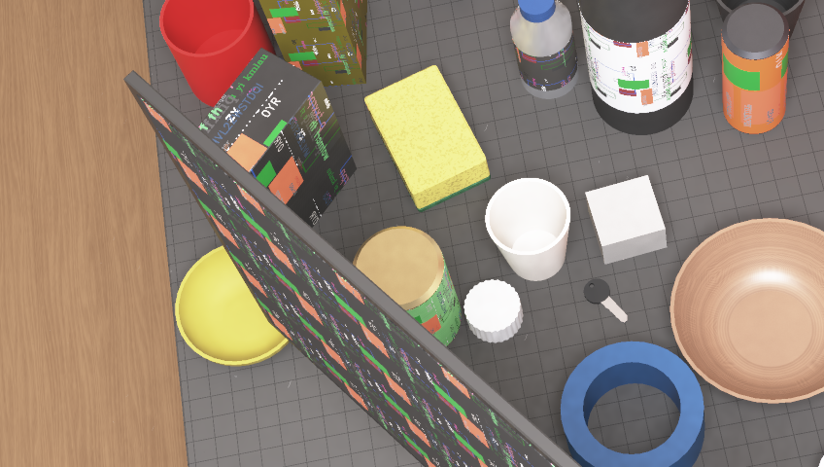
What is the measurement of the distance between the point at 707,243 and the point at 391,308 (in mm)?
560

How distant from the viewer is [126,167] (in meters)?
2.714

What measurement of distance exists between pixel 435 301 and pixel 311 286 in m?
0.345

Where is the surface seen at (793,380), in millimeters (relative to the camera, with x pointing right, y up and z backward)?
(303, -117, -1477)

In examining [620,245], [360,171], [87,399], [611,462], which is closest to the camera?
[611,462]

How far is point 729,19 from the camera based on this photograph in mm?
1483

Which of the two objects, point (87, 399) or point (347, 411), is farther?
point (87, 399)

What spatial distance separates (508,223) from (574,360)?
127 millimetres

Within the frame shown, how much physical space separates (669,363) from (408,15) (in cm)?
43.2

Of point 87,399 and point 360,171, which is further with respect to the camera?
point 87,399

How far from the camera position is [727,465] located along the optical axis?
4.814 ft

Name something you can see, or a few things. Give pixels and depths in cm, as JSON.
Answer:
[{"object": "box", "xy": [284, 134], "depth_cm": 148.5}, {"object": "cup", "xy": [530, 227], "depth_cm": 157.2}]

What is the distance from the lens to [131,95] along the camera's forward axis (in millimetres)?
2765

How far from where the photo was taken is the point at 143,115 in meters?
2.748

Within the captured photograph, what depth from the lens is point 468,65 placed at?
65.33 inches

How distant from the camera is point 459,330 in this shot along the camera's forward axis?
5.094 ft

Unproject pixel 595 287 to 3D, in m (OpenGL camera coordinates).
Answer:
(0.152, -0.045, -1.546)

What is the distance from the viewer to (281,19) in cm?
157.0
